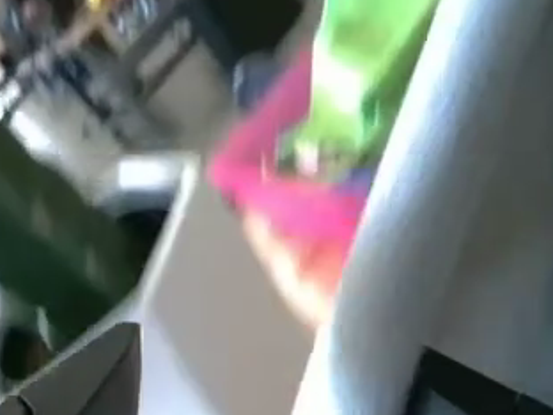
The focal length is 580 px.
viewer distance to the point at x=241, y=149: 42.5 cm
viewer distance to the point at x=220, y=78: 362.2 cm
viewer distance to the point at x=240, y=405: 22.4 cm
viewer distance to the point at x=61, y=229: 21.1 cm
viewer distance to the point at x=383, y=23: 38.2 cm
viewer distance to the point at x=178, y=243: 20.6 cm
